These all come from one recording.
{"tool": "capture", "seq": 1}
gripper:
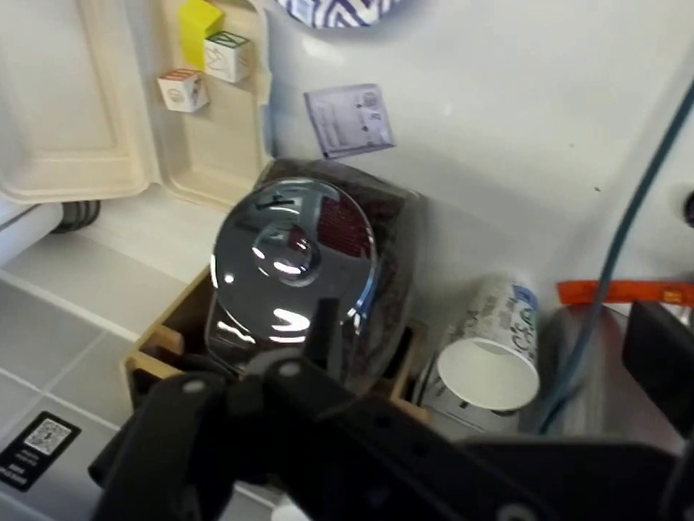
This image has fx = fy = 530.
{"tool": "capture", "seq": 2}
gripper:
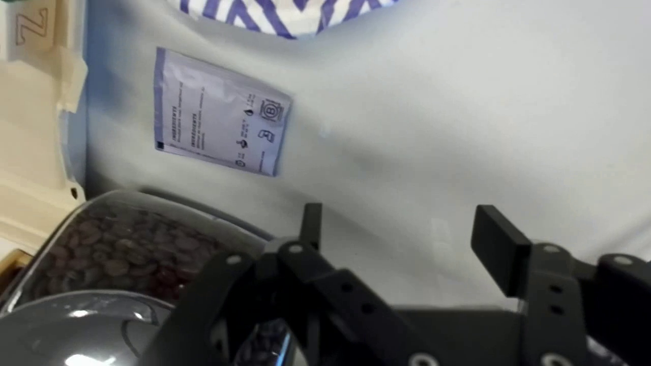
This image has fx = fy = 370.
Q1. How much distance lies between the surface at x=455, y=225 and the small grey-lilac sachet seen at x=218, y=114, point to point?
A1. 0.163 meters

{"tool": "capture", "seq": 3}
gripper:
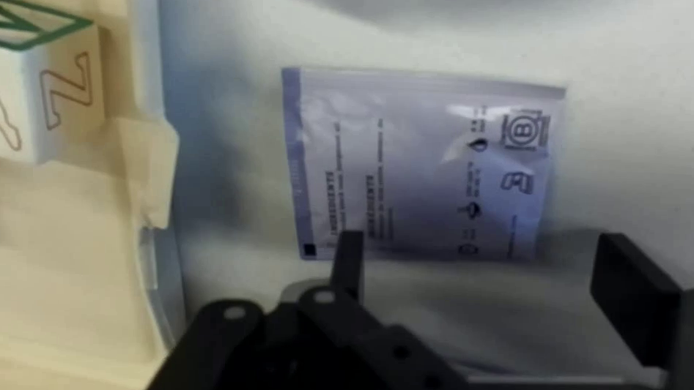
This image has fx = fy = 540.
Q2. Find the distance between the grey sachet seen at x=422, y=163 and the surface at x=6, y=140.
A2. 0.108 meters

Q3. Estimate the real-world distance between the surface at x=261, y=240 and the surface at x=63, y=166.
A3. 0.068 meters

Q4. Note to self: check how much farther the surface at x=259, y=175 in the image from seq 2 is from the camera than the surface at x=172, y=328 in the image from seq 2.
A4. 0.157 meters

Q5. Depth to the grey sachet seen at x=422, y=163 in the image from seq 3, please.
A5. 0.157 meters

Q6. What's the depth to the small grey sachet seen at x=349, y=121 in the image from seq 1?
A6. 0.492 meters

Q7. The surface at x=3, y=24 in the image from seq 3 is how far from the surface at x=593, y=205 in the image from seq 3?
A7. 0.164 meters

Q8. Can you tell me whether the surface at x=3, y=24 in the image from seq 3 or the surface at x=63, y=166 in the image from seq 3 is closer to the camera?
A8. the surface at x=3, y=24 in the image from seq 3

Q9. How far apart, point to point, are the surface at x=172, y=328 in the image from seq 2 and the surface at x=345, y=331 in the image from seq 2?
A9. 0.040 meters

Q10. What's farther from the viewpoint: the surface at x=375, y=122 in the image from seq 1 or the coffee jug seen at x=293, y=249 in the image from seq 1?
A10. the surface at x=375, y=122 in the image from seq 1

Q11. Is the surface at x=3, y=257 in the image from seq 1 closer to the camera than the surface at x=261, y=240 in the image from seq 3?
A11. no

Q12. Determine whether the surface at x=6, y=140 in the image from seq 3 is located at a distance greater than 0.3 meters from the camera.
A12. no

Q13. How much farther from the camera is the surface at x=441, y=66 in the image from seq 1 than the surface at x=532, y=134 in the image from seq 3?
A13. 0.283 meters

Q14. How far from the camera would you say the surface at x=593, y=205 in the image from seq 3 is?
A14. 0.157 meters

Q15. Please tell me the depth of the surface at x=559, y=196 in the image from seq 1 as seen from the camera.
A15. 0.455 meters

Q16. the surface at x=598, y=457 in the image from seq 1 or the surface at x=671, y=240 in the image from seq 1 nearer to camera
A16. the surface at x=598, y=457 in the image from seq 1

